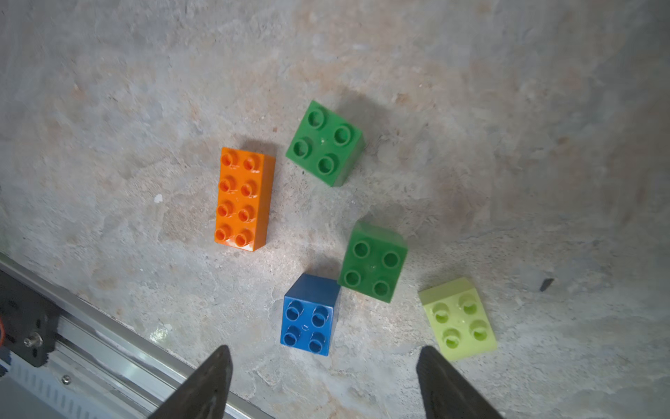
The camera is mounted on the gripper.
1. Scanning the image right to left, which of the lime brick at (452, 303) or the green brick at (326, 147) would the arm reach last?
the green brick
2. If this photo were printed and then turned round through a half circle, which side would the lime brick at (452, 303) be on, right or left?
left
3. Printing this photo line by line beginning at the top, would the lime brick at (452, 303) start printing earlier than the green brick at (326, 147)?
no
4. Measuring distance in pixels from the image's bottom edge, which of the lime brick at (452, 303) or the green brick at (326, 147) is closer?
the lime brick
